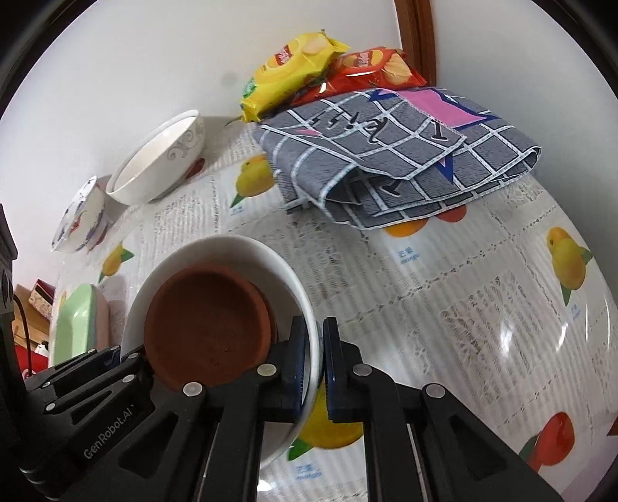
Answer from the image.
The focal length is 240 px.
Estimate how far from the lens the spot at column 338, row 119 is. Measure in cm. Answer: 21.6
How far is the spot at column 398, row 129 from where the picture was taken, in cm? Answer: 20.6
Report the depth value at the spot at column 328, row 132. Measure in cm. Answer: 21.5
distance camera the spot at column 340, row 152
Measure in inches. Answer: 6.2
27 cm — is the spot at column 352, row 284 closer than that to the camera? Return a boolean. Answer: True
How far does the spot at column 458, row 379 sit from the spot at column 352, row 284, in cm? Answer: 10.3
